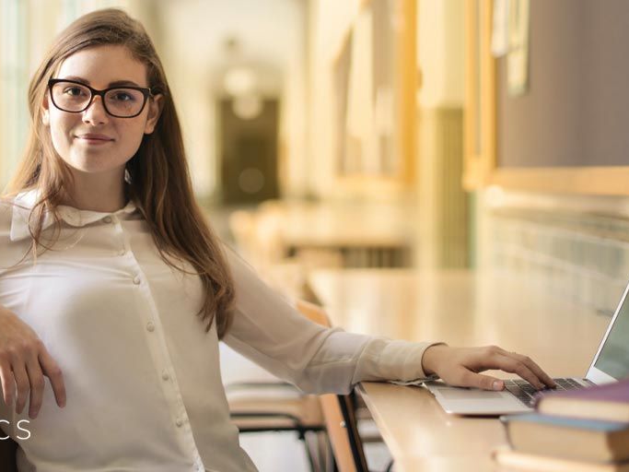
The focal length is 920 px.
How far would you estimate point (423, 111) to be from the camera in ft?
18.5

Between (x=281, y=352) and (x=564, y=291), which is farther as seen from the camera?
(x=564, y=291)

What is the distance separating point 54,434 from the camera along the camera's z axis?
1.39 m

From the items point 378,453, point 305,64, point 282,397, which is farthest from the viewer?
point 305,64

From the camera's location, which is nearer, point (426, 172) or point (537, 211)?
point (537, 211)

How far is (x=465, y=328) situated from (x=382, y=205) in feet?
24.2

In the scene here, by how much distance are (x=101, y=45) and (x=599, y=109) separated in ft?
4.47

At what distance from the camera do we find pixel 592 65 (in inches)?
94.6

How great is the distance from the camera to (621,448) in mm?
935

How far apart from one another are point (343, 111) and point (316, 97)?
444cm

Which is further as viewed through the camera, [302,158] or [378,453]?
[302,158]

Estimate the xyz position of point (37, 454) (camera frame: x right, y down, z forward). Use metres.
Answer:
(-0.43, 0.34, 1.40)

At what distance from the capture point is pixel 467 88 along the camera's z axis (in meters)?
3.91

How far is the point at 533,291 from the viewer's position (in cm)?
320

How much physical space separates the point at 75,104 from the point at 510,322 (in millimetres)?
1386

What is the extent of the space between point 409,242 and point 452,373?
17.9 ft

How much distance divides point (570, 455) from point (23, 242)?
3.06 feet

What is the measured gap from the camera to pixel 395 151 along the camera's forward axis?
5424 mm

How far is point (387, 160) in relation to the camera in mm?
6007

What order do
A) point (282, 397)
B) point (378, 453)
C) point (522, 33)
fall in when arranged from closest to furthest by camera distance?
1. point (282, 397)
2. point (522, 33)
3. point (378, 453)

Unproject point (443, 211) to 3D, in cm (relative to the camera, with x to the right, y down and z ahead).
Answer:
(75, -14, 538)

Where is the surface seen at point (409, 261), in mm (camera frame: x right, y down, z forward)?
(698, 187, 6841)

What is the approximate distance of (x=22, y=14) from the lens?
8.37 metres
